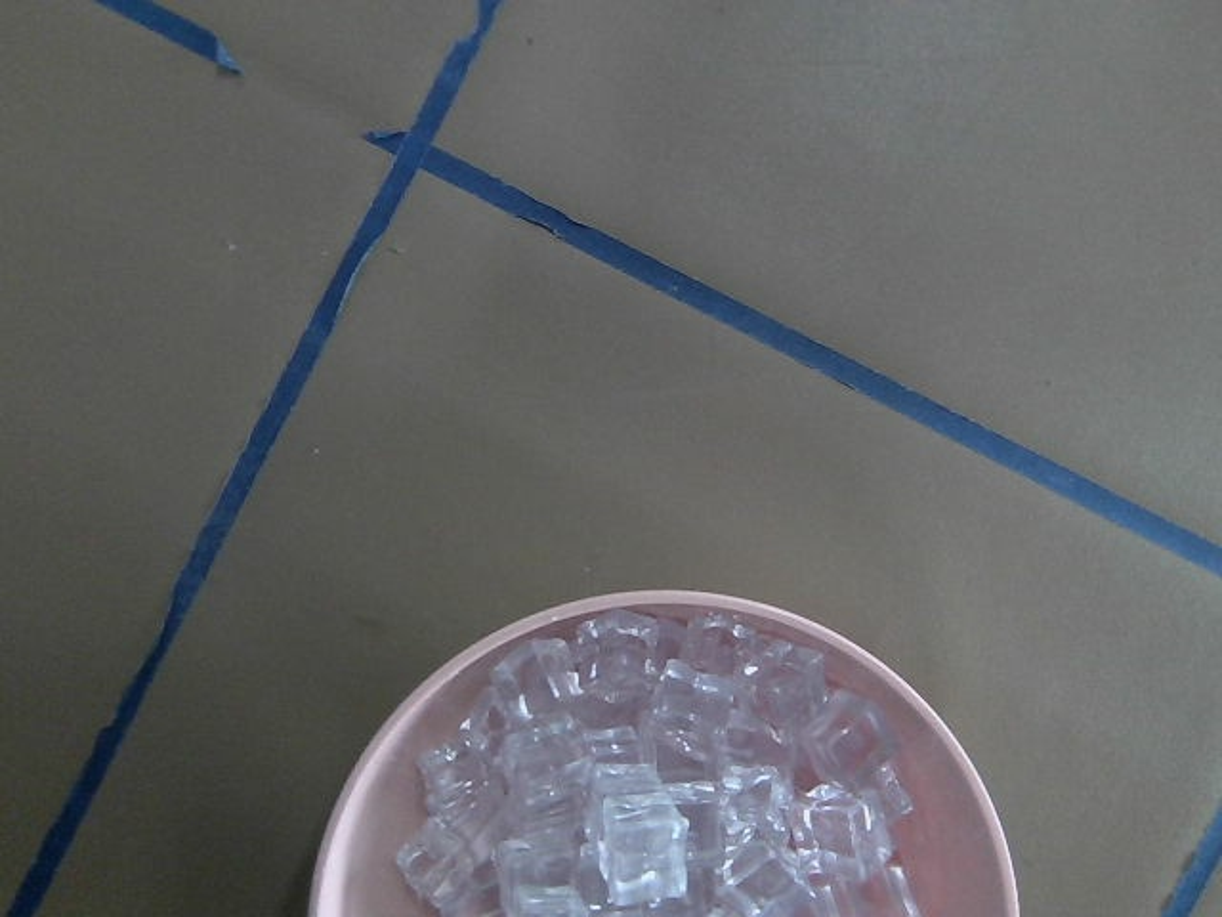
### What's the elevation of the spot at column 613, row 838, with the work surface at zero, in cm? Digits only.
6.2

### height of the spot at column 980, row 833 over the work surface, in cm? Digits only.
9.4

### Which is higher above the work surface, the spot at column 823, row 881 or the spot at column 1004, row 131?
spot at column 823, row 881

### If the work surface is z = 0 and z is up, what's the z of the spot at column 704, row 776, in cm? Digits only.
5.8

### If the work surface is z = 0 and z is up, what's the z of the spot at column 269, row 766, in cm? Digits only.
0.0

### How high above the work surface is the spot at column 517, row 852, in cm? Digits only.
5.6

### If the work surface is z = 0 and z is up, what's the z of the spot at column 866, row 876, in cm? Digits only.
6.0

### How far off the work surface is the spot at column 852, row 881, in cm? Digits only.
6.0

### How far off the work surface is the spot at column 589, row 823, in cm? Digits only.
6.1

